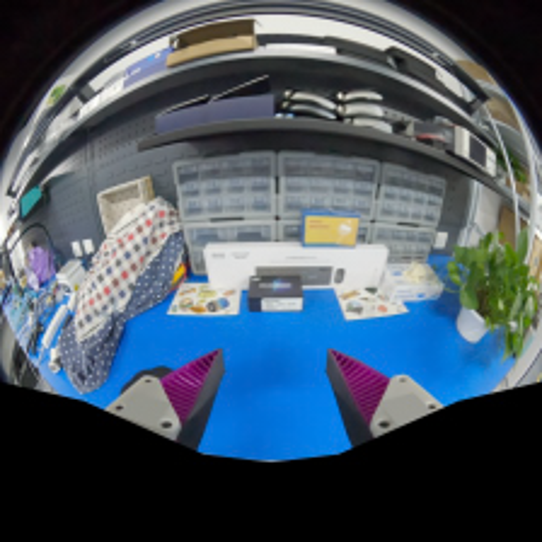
What distance separates the spot at pixel column 354, row 168 from the camera? Roughly is fine.
Answer:
494mm
Which one is closer up, the spot at pixel column 354, row 127 or the spot at pixel column 272, row 293?
Answer:
The spot at pixel column 354, row 127
I want to know how far the spot at pixel column 156, row 226 is from the camera. Roughly is fine.
Answer:
594mm
How far would I have to move to get from the spot at pixel column 272, row 293 to the spot at pixel column 289, row 412 in a straight line? Roughly is fine.
Answer:
300mm
From the camera, how far is the spot at pixel column 141, row 284? Roughly is fine.
Answer:
532mm
please estimate depth for the spot at pixel column 289, row 412
Roughly is fine.
Answer:
329mm
